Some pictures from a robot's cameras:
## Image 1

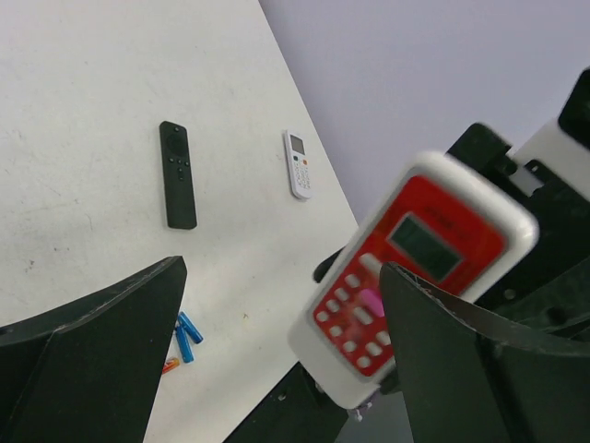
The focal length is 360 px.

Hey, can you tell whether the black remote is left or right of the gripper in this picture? Left.
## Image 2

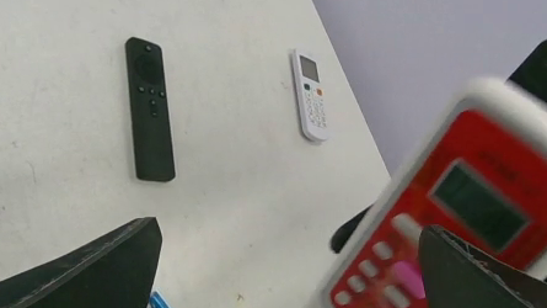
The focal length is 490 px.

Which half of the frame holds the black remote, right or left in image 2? Left.
